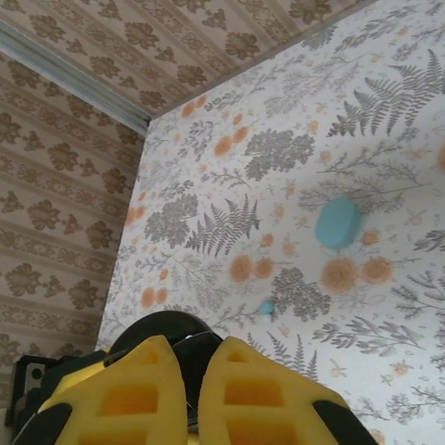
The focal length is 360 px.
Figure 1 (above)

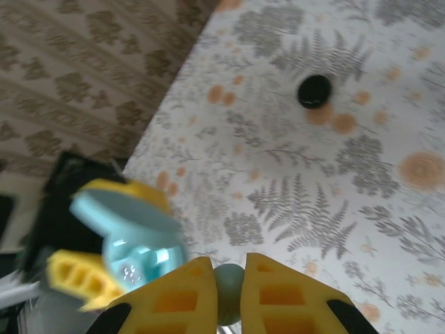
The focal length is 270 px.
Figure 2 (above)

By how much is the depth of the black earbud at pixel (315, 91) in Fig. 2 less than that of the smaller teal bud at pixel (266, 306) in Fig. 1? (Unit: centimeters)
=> 8.7 cm.
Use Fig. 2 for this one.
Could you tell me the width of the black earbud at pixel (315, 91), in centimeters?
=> 4.8 cm.
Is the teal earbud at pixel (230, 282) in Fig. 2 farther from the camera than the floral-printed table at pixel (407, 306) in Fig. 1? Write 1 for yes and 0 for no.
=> 0
